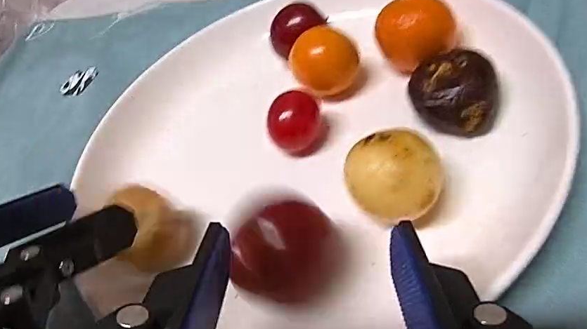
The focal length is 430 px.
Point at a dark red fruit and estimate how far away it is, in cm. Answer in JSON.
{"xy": [293, 120], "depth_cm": 20.7}
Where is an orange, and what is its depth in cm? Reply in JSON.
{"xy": [415, 28], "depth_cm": 21.6}
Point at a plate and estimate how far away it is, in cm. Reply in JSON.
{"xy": [184, 132], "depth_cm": 26.1}
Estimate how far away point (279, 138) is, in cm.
20.9
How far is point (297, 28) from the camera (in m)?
0.25
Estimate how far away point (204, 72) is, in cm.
28.7
